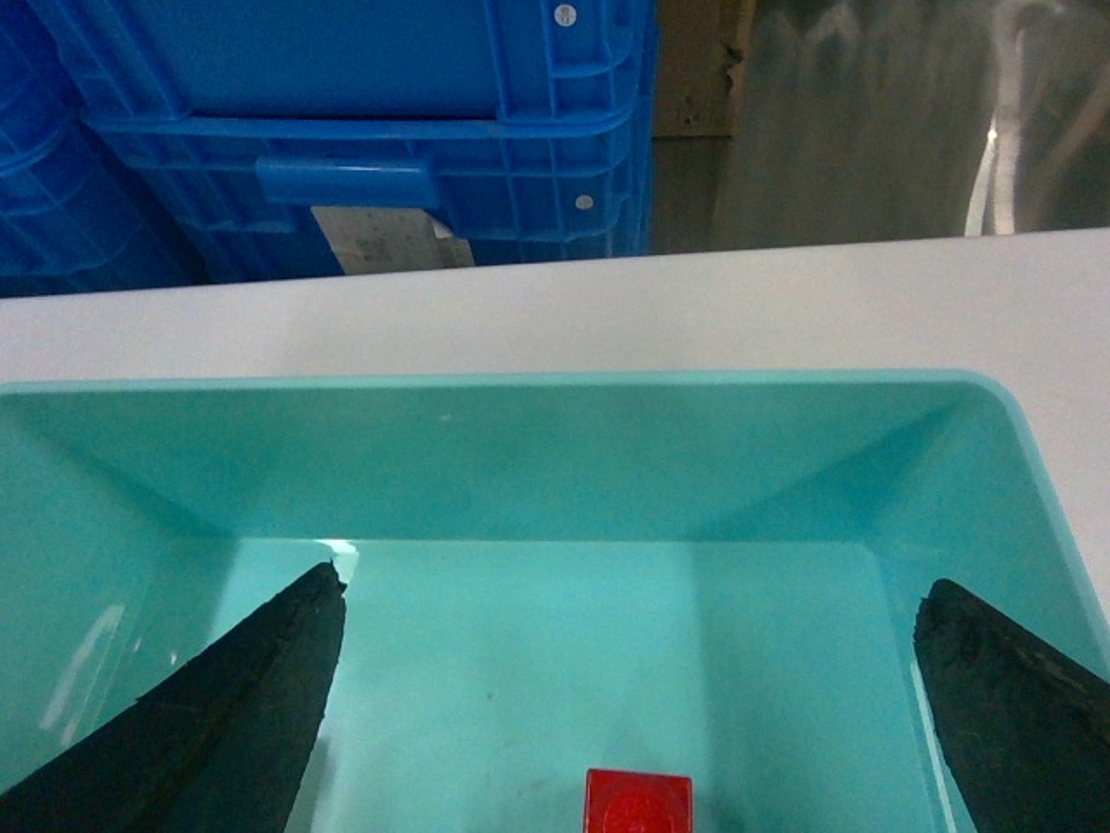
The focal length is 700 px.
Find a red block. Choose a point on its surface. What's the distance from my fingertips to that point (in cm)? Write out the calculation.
Where the fingertips would meet: at (625, 592), depth ≈ 10.1 cm
Red block: at (639, 802), depth ≈ 18.0 cm
Forward = object depth - fingertip depth = 18.0 - 10.1 = 7.9 cm
Right of the fingertips ≈ 1.1 cm
Down from the fingertips ≈ 7.2 cm
Distance = sqrt(forward^2 + right^2 + down^2) = sqrt(7.9^2 + 1.1^2 + 7.2^2) = 10.7 cm
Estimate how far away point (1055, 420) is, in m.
0.297
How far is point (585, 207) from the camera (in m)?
0.401
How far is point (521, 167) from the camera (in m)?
0.379
